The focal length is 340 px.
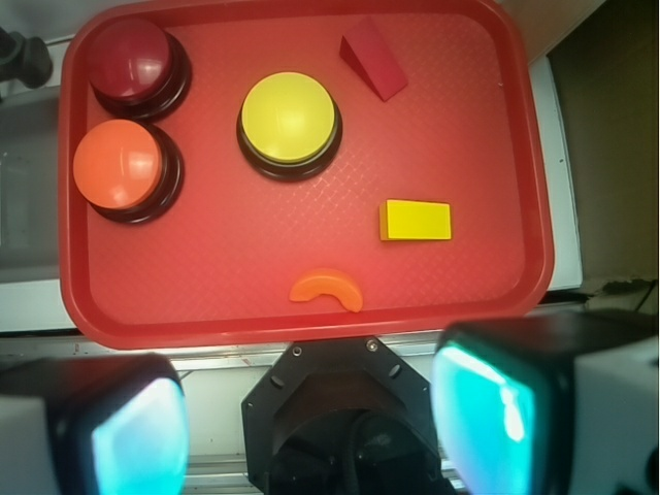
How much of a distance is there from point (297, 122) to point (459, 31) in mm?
194

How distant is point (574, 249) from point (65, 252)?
46.2 centimetres

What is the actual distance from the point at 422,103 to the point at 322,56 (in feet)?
0.331

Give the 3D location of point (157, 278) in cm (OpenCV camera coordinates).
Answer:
(-13.4, 2.3, 28.9)

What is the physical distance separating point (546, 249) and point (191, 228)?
1.018 feet

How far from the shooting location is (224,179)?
295 millimetres

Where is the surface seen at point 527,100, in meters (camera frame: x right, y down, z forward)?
(0.195, -0.138, 0.295)

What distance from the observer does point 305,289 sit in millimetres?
286

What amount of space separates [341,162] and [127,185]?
0.577 ft

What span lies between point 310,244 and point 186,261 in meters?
0.108

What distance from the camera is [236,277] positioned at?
0.291 m

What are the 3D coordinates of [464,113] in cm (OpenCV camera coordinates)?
(13.9, -12.8, 30.6)

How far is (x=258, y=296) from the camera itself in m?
0.290

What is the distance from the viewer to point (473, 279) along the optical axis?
298 mm

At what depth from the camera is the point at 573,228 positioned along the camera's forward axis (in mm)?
313

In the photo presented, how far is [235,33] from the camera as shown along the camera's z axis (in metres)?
0.303

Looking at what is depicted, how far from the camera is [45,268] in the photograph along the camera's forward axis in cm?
30.4

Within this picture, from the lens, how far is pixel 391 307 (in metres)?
0.294
